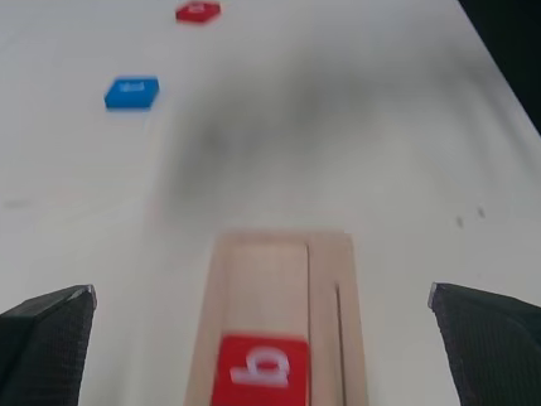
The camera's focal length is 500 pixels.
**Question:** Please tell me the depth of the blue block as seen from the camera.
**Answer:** about 33.0 cm

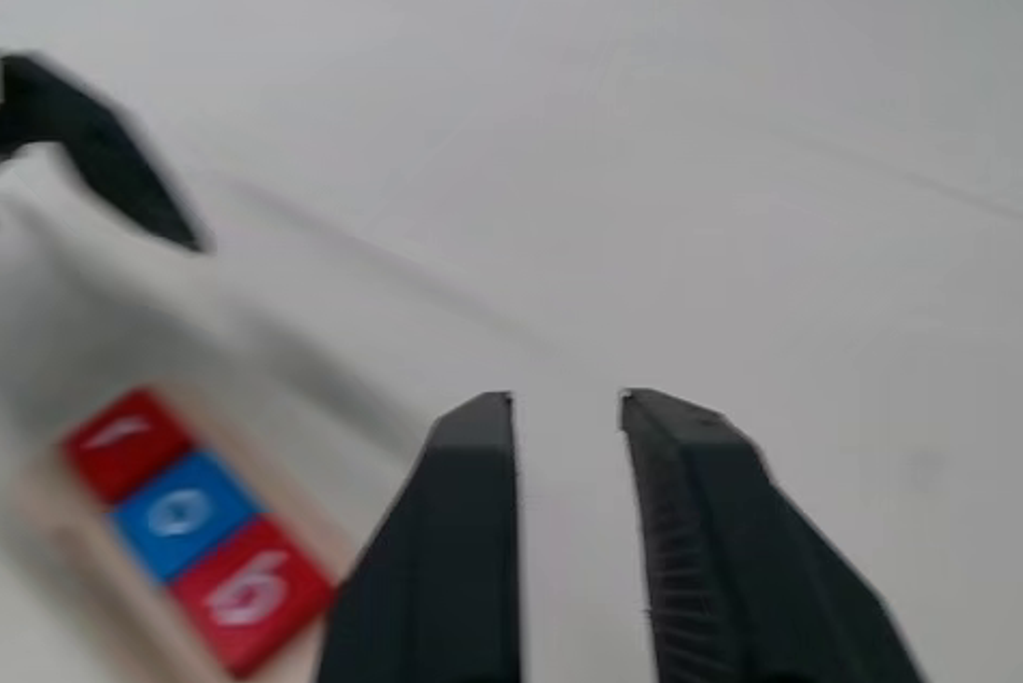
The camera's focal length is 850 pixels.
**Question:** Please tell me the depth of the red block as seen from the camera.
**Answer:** about 24.7 cm

